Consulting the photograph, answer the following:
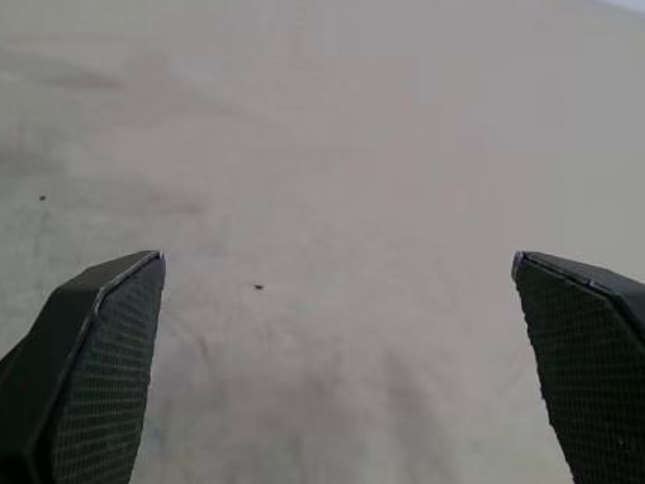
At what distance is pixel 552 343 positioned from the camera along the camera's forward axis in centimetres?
9.2

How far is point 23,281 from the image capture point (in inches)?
7.75

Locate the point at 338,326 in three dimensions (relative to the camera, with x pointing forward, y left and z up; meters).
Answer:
(0.211, -0.005, -0.030)

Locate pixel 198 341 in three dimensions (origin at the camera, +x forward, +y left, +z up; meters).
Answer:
(0.195, 0.041, -0.033)

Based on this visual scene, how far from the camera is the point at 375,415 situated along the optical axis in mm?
187

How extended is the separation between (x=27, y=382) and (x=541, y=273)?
2.97 inches

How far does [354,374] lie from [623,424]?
128mm

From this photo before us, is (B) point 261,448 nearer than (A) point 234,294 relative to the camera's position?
Yes

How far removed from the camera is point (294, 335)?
0.672 feet

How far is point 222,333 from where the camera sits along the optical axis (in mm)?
199

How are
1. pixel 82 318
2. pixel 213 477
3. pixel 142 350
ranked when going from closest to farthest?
pixel 82 318 < pixel 142 350 < pixel 213 477

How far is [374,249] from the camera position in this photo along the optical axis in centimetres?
24.5

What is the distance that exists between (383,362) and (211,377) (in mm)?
58

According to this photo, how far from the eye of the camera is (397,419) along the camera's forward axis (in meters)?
0.187

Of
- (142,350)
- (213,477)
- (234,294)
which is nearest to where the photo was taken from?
(142,350)

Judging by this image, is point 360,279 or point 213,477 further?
point 360,279

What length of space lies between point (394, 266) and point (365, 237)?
19mm

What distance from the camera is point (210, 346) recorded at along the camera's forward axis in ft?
0.638

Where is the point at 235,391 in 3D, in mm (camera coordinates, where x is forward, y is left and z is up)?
(184, 27, -46)

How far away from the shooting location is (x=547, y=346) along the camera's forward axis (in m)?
0.094

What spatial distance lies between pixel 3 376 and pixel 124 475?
2.5 cm

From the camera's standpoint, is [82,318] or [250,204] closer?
[82,318]

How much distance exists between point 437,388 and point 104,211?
144 mm
